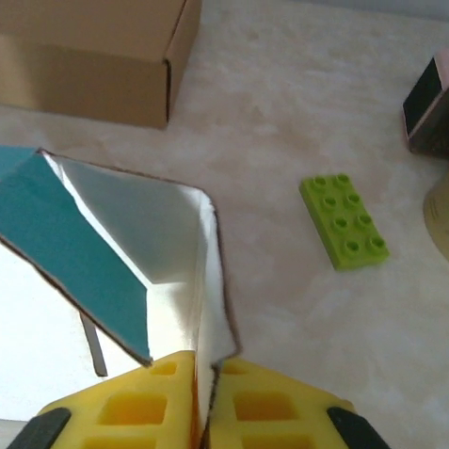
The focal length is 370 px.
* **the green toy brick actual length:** 6 cm
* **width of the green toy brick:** 3 cm
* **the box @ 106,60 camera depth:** 23 cm
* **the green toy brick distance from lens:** 22 cm
